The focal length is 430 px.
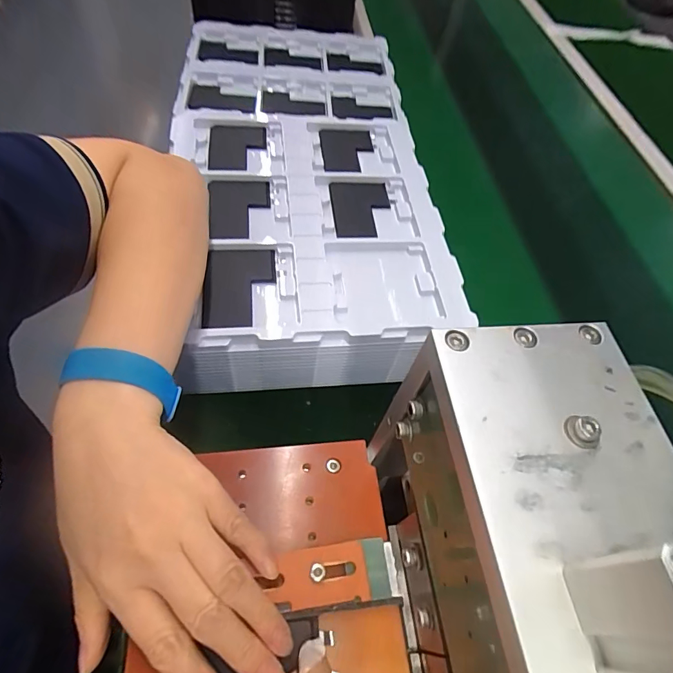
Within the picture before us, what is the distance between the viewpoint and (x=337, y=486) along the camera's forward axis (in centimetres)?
27.0

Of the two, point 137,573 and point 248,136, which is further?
point 248,136

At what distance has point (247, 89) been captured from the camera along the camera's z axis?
65.0 centimetres

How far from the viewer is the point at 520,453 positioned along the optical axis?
150 mm

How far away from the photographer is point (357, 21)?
1053 mm

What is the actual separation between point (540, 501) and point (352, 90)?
0.683m

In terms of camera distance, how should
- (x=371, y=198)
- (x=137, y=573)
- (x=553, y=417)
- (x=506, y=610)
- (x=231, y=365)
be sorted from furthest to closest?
(x=371, y=198) → (x=231, y=365) → (x=137, y=573) → (x=553, y=417) → (x=506, y=610)

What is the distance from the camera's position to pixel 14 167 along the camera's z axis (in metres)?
0.254

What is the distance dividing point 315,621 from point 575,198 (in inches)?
29.45

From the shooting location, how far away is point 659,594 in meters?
0.098

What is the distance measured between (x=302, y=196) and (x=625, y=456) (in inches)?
14.88

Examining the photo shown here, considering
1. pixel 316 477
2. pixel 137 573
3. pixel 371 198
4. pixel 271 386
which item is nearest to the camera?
pixel 137 573

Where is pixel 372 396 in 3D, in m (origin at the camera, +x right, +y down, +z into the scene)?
(0.037, 0.060, 0.434)

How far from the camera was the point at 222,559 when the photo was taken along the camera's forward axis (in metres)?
0.209

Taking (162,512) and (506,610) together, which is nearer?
(506,610)

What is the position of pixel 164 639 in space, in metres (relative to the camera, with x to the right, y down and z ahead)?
(-0.079, 0.139, 0.198)

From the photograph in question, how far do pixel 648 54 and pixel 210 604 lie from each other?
1.384m

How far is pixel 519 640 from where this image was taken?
0.121 meters

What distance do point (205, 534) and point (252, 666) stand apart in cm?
6.4

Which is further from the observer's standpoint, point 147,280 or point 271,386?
point 271,386

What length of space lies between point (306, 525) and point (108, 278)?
21.6cm

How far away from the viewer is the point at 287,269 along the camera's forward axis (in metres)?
0.405

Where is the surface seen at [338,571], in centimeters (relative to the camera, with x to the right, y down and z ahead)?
(0.1, 12.6, 23.3)
